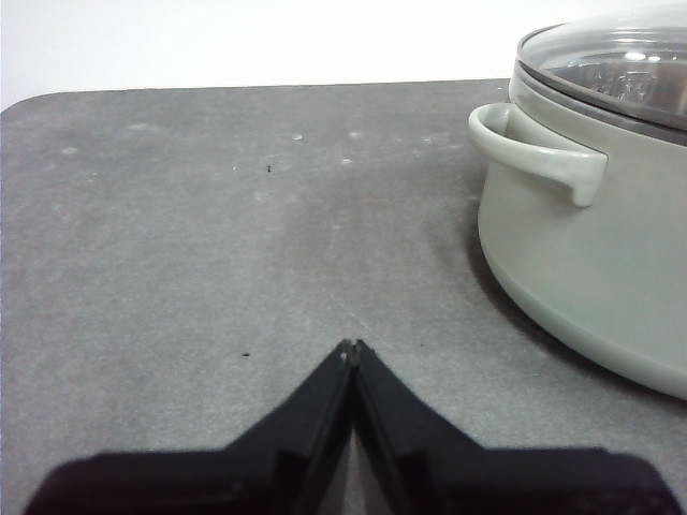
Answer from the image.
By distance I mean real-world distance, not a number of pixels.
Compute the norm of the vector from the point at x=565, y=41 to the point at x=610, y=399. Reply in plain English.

distance from the point at x=565, y=41 to the point at x=610, y=399 is roughly 9in

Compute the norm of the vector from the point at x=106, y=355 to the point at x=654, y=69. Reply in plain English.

distance from the point at x=106, y=355 to the point at x=654, y=69 is roughly 15in

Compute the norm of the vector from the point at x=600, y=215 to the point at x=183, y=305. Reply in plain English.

distance from the point at x=600, y=215 to the point at x=183, y=305 is roughly 9in

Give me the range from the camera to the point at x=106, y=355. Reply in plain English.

The camera sees the point at x=106, y=355 at a depth of 11in.

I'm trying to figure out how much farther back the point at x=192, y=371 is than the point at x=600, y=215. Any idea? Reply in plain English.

How much farther the point at x=192, y=371 is than the point at x=600, y=215 from the camera: 2in.

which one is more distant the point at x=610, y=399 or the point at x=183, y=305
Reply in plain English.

From the camera's viewpoint, the farther of the point at x=610, y=399 and the point at x=183, y=305 is the point at x=183, y=305.

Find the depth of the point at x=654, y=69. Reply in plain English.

From the viewpoint of this photo, the point at x=654, y=69 is 13in away.

